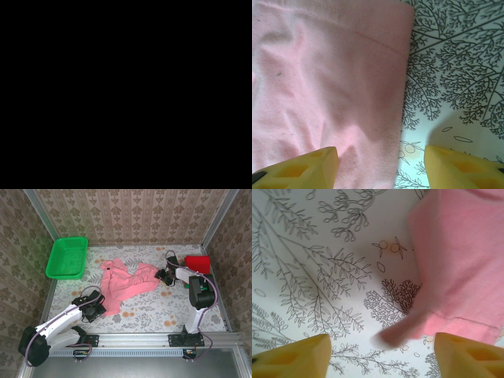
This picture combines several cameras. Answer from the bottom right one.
How should the TCP move vertically in its camera image, up or down, to point straight at the pink t-shirt at (460,267)?
=> Up.
How far apart sideways are the gripper tips and the pink t-shirt at (460,267), and in what direction?
=> 66 millimeters to the right.
In this picture, how far from the camera is the pink t-shirt at (460,267)?
=> 128 millimeters.
